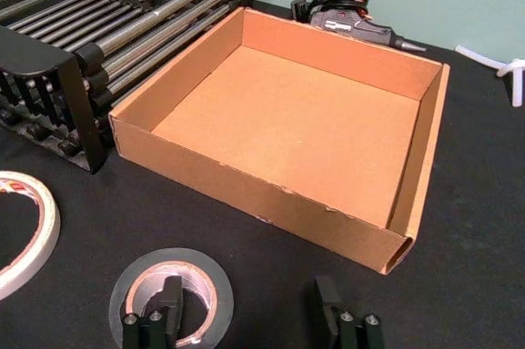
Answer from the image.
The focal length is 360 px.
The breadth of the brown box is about twenty centimetres.
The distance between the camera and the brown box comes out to twenty-nine centimetres.
